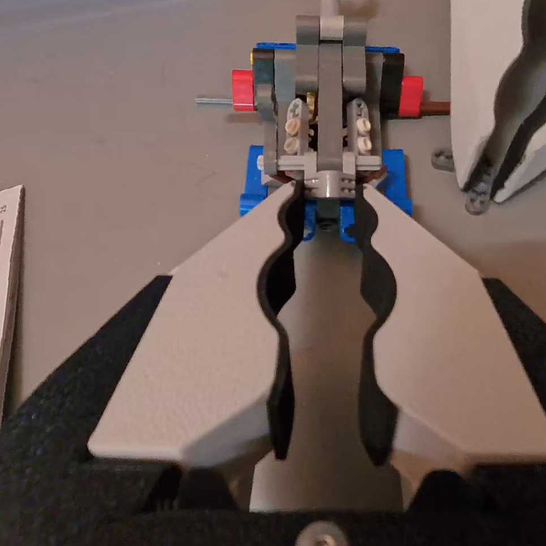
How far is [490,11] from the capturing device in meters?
0.121

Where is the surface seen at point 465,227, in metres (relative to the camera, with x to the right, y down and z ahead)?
(0.071, -0.017, 0.157)

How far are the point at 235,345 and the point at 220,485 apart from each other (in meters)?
0.025

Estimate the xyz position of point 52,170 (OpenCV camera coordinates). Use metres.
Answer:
(-0.095, -0.047, 0.213)

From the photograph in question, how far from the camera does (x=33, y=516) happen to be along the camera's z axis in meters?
0.063

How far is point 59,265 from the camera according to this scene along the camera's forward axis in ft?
0.643

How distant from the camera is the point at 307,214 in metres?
0.154

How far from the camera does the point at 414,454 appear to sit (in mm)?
69

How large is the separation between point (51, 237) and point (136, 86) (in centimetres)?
7.9

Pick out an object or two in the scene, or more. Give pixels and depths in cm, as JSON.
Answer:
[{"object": "grey desk", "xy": [17, 106], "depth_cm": 23.2}, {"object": "brick model", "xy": [327, 118], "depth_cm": 14.5}]

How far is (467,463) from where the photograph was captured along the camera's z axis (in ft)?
0.204

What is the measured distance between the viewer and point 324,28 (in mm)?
148

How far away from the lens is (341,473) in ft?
0.474
